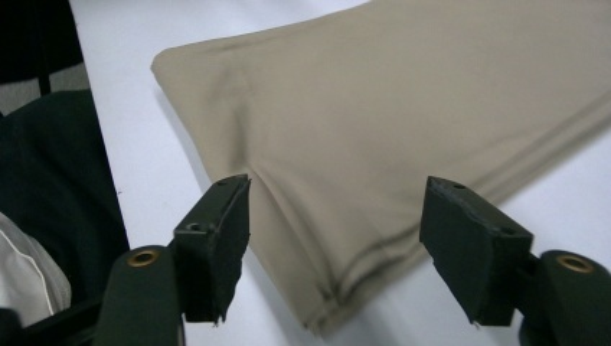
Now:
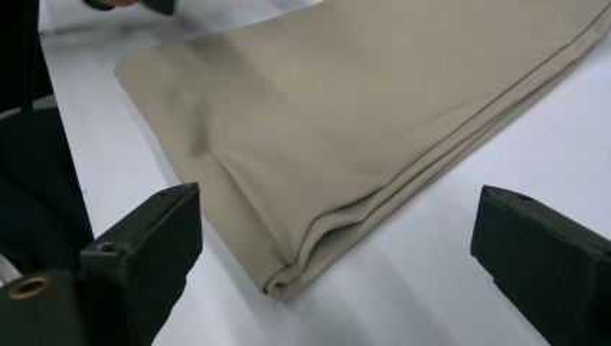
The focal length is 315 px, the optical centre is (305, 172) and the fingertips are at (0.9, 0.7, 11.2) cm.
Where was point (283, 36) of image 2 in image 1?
[326, 41]
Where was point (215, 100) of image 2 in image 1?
[254, 107]
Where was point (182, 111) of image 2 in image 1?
[221, 117]
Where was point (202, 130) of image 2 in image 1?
[241, 139]
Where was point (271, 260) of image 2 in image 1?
[313, 293]
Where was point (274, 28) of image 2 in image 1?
[318, 30]
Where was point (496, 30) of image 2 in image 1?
[561, 49]
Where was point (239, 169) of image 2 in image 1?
[278, 186]
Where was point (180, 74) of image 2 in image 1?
[220, 76]
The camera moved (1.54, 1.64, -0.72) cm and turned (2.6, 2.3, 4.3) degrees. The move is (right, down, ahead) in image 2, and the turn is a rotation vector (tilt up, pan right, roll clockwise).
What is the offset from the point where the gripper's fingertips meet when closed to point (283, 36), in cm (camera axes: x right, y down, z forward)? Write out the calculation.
Match in image 1: (326, 41)
Lens distortion: small
Corrected for the turn = (326, 41) rotated by (-2.6, -2.3, -4.3) degrees = (304, 57)
Disparity in x = 304 - 283 = 21 px
Pixels from centre = 304 - 305 = -1 px
Depth = (focal length * move right - pixels from centre * move ahead) / disparity = (315 * 1.54 - (-1) * (-0.72)) / 21 = (485.1 - 0.72) / 21 = 484.38 / 21 = 23.1 cm
Right of the camera = (x - centre x) * depth / focal length = (283 - 305) * 23.1 / 315 = -1.6 cm
Down from the camera = (y - centre y) * depth / focal length = (36 - 172) * 23.1 / 315 = -10.0 cm
From the fingertips = (right, down, depth) - fingertips = (-1.6, -10.0, 23.1) - (0.9, 0.7, 11.2) = (-2.5, -10.7, 11.9) cm
Would closing now pinch that exact spot? no
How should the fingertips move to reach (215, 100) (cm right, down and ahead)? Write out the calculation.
Match in image 1: (254, 107)
Lens distortion: small
Corrected for the turn = (254, 107) rotated by (-2.6, -2.3, -4.3) degrees = (237, 126)
Disparity in y = 126 - 100 = 26 px
Pixels from centre = 126 - 172 = -46 px
Depth = (focal length * move down - pixels from centre * move ahead) / disparity = (315 * 1.64 - (-46) * (-0.72)) / 26 = (516.6 - 33.12) / 26 = 483.48 / 26 = 18.6 cm
Right of the camera = (x - centre x) * depth / focal length = (215 - 305) * 18.6 / 315 = -5.3 cm
Down from the camera = (y - centre y) * depth / focal length = (100 - 172) * 18.6 / 315 = -4.3 cm
From the fingertips = (right, down, depth) - fingertips = (-5.3, -4.3, 18.6) - (0.9, 0.7, 11.2) = (-6.2, -5.0, 7.4) cm
Would closing now pinch that exact spot? no
